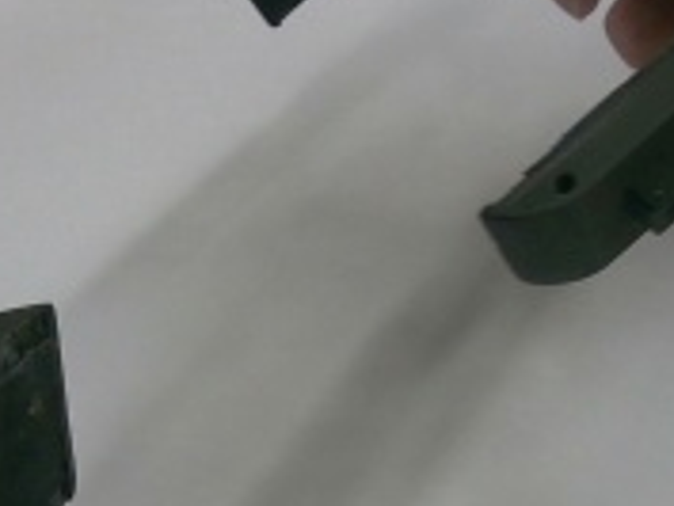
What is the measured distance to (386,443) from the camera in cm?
22.5

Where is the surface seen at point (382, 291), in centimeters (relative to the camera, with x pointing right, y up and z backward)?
(1.5, -1.2, -26.0)

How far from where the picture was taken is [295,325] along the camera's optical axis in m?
0.250

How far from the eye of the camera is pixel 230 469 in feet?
0.721

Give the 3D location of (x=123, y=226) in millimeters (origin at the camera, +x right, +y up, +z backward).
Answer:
(-68, 8, -274)

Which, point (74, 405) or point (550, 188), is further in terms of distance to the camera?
point (74, 405)

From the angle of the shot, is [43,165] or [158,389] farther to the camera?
[43,165]

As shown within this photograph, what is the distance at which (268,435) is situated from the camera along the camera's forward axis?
0.227 meters

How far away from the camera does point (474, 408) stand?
23.3cm

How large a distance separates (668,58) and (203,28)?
260 mm

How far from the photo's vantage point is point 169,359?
242mm

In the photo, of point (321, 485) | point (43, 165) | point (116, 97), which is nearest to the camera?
point (321, 485)

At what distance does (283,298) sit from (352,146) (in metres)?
0.073

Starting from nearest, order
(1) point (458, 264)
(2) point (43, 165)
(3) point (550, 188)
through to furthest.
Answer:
(3) point (550, 188)
(1) point (458, 264)
(2) point (43, 165)

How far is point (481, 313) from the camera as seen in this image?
0.836ft

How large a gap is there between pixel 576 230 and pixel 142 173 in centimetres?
20.5

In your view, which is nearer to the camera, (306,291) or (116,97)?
(306,291)

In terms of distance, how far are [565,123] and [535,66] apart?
34mm

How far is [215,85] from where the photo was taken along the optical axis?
12.64 inches

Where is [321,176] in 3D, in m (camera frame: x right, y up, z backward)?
(-0.005, 0.026, -0.291)

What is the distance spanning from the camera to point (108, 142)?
0.299m

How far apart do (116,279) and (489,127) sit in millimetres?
145

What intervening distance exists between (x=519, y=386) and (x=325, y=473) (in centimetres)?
6.3
